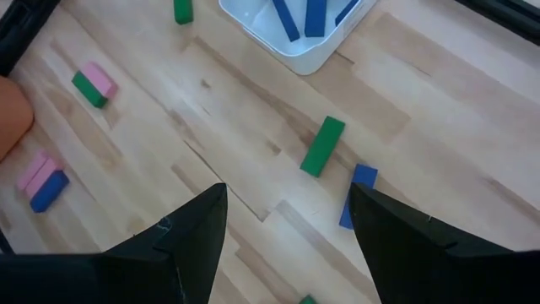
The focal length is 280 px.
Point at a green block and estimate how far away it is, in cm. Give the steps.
Pixel: (321, 145)
Opposite edges: (308, 173), (337, 120)
Size in the image = √((337 - 308)² + (173 - 120)²) = 60 px
Real size ≈ 7.3 cm
Distance = focal length · real size / size in the image = 280 · 7.3 / 60 = 34.1 cm
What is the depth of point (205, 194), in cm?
9.2
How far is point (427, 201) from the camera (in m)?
0.307
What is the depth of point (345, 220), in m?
0.317
